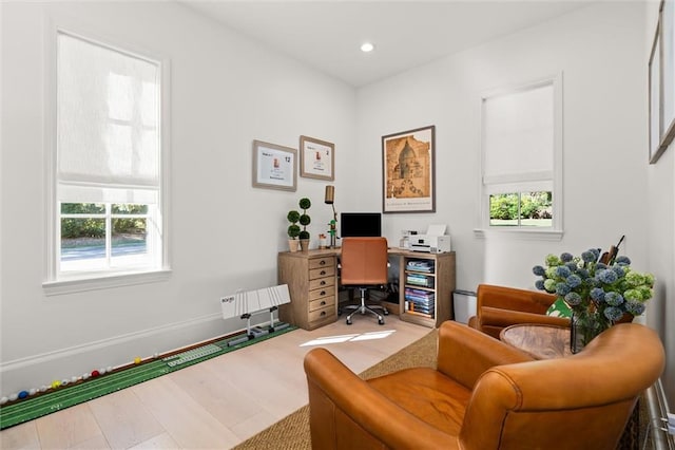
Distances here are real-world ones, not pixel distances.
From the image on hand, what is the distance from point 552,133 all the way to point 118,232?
158 inches

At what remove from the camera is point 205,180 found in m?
3.04

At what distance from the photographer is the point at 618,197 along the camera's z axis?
2738 mm

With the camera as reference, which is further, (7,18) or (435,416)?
(7,18)

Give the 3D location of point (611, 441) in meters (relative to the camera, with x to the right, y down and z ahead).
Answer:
(0.71, 0.56, 0.83)

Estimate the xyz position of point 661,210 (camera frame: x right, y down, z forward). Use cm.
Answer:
(182, -8, 180)

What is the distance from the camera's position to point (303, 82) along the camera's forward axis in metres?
3.95

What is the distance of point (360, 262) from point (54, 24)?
3096mm

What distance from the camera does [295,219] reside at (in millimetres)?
3578

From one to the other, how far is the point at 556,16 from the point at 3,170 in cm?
460

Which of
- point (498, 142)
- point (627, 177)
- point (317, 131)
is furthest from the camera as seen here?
point (317, 131)

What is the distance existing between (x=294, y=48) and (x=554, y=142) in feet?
9.40

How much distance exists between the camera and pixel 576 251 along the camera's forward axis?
296 centimetres

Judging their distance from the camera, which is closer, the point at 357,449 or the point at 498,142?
the point at 357,449

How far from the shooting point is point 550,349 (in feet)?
4.83

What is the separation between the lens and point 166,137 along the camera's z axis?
9.09 ft

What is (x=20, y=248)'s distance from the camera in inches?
82.6

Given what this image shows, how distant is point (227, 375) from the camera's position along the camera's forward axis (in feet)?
7.79

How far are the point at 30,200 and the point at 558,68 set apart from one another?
14.6 ft

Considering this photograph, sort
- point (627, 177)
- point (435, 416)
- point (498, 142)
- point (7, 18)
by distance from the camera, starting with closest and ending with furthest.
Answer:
point (435, 416) < point (7, 18) < point (627, 177) < point (498, 142)

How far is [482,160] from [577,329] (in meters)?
2.51

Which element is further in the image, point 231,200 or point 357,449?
point 231,200

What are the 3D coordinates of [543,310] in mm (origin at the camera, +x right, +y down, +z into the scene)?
(1381, 568, 2141)
